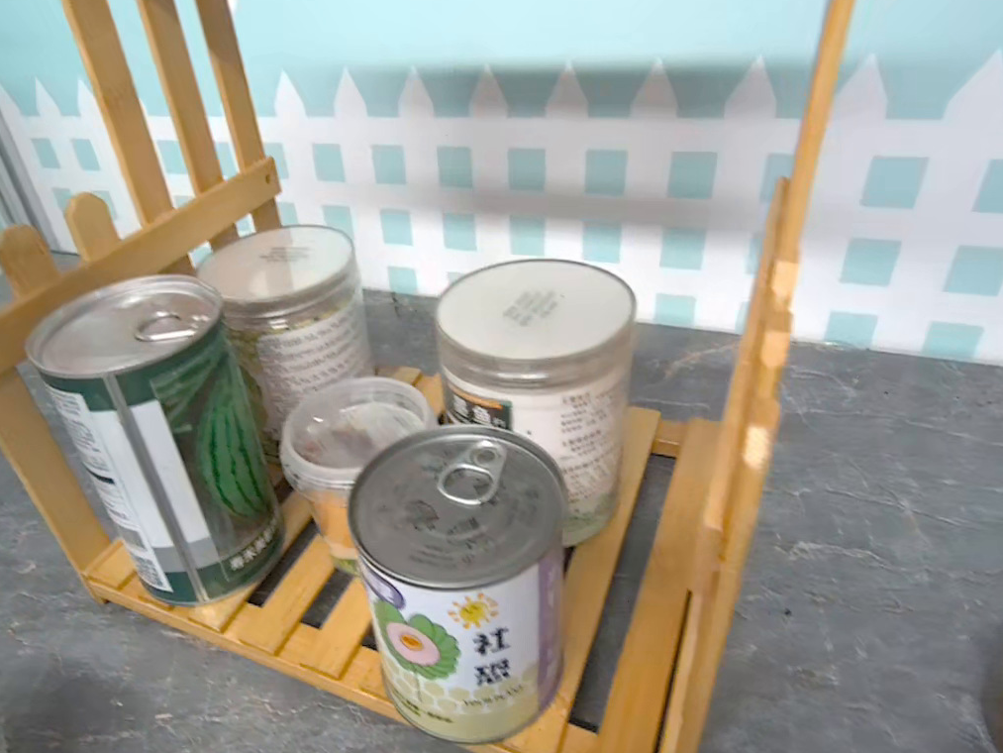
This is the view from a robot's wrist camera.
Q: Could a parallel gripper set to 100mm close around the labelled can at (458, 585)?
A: Yes
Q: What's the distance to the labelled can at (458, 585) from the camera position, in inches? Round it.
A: Roughly 8in from the viewpoint.
